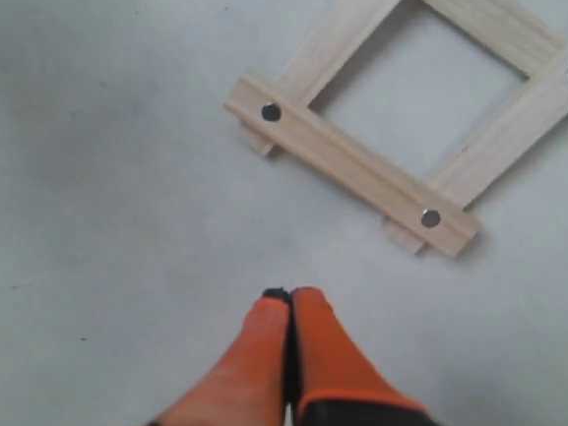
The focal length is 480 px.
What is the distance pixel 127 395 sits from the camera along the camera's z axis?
24.2 centimetres

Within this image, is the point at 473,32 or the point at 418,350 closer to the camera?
the point at 473,32

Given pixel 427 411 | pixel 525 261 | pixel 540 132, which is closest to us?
pixel 540 132

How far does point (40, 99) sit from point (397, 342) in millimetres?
187

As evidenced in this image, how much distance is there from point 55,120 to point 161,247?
0.070 meters

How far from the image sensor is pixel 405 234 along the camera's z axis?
201 millimetres

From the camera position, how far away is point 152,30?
196mm

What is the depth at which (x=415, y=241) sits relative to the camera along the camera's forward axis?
0.657 feet

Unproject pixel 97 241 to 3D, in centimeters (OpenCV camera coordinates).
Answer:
(-8.4, 1.3, 22.3)

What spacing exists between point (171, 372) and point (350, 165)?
0.430 feet

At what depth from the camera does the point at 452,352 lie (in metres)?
0.217

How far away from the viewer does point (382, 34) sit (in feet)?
0.610

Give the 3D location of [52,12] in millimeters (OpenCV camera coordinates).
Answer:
(-94, -82, 198)

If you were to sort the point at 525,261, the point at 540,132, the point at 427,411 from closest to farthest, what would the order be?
the point at 540,132, the point at 525,261, the point at 427,411

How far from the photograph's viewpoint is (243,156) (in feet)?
0.671

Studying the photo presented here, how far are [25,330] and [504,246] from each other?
22.2cm

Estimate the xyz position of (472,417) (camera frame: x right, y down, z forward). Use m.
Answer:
(0.085, 0.092, 0.223)

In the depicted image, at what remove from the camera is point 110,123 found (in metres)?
0.207

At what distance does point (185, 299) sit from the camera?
0.738ft

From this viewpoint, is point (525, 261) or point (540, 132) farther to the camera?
point (525, 261)

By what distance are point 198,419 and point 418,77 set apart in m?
0.160

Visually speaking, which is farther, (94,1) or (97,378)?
(97,378)

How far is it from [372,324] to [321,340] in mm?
133
